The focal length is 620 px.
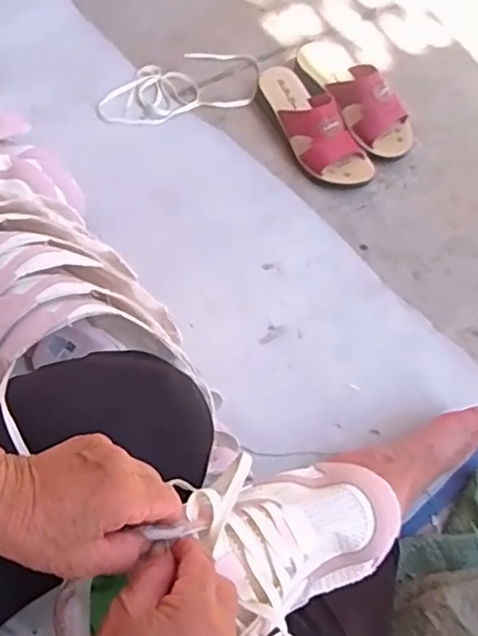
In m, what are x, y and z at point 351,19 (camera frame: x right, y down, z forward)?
(0.172, -0.487, 1.072)

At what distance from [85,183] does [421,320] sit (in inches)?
19.35

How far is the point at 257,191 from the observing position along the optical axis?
901 millimetres

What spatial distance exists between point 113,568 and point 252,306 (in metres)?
0.543

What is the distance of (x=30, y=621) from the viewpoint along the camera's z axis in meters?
0.635

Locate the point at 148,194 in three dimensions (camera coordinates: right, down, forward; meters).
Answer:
(-0.134, -0.174, 0.871)

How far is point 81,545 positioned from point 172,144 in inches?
28.21

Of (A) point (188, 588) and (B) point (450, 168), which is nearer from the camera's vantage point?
(A) point (188, 588)

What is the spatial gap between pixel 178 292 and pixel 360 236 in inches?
10.84

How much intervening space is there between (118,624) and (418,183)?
81.3 centimetres

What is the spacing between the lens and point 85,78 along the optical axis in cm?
94.0

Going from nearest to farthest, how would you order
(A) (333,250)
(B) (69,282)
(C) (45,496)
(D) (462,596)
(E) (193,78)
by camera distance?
(C) (45,496)
(B) (69,282)
(D) (462,596)
(A) (333,250)
(E) (193,78)

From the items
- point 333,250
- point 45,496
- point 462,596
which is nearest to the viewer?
point 45,496

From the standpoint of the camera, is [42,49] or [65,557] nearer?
[65,557]

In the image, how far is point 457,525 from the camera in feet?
2.510

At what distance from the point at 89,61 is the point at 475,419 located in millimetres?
744

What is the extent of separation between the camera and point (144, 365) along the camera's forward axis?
0.435 metres

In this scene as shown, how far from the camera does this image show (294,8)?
42.02 inches

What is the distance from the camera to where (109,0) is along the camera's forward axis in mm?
1013

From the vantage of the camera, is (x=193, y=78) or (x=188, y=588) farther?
(x=193, y=78)

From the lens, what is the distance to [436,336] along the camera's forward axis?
867mm

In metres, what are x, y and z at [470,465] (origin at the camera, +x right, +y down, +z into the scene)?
(0.268, 0.179, 0.799)

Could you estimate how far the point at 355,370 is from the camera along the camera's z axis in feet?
2.704
